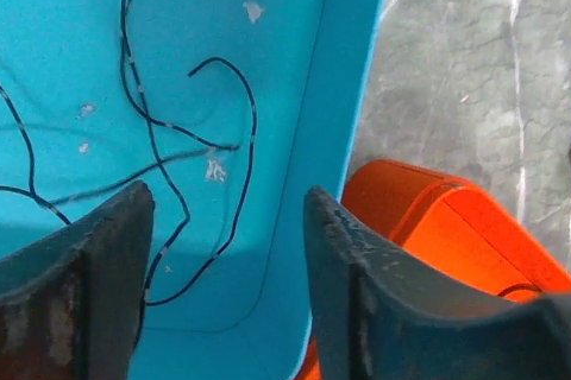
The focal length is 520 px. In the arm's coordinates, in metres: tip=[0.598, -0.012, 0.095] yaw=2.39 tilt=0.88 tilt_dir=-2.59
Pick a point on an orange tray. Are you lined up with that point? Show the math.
Orange tray: at (426, 209)
Spot straight below the gripper: (181, 161)
Gap right in the picture ≈ 0.085 m
Gap up in the picture ≈ -0.015 m
Picture right, in the arm's axes = (cos(yaw), sin(yaw)) = (cos(2.39), sin(2.39)) = (-0.731, 0.683)
Picture up, in the arm's axes = (-sin(yaw), cos(yaw)) = (-0.683, -0.731)
Move = gap right · picture right + gap up · picture up = 0.085 · (-0.731, 0.683) + (-0.015) · (-0.683, -0.731) = (-0.052, 0.069) m
Goal = tip + move = (0.598, -0.012) + (-0.052, 0.069) = (0.546, 0.057) m
Distance to move = √((-0.052)² + 0.069²) = 0.086 m
Lined up (within 0.02 m)? 0.086 ≥ 0.02, so no
